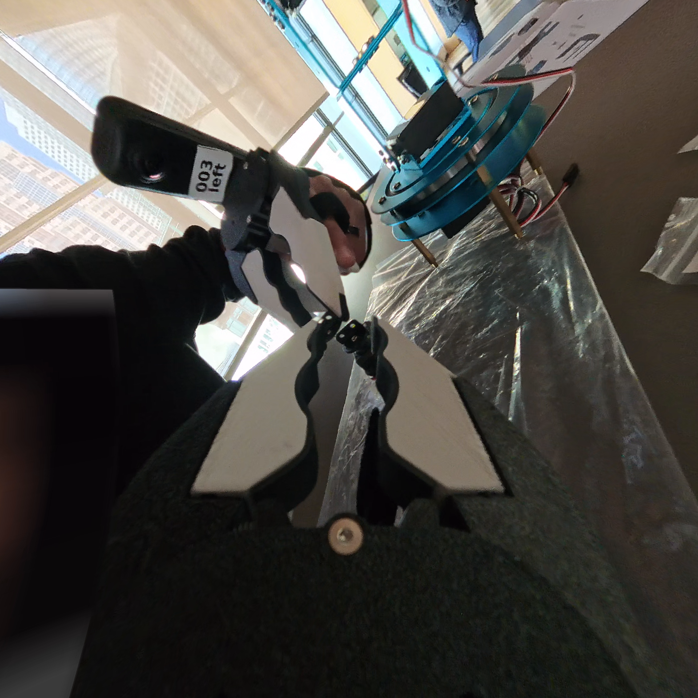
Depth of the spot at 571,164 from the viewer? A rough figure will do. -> 0.2 m
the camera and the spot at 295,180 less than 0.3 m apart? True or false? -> true
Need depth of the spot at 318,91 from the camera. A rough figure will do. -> 3.0 m
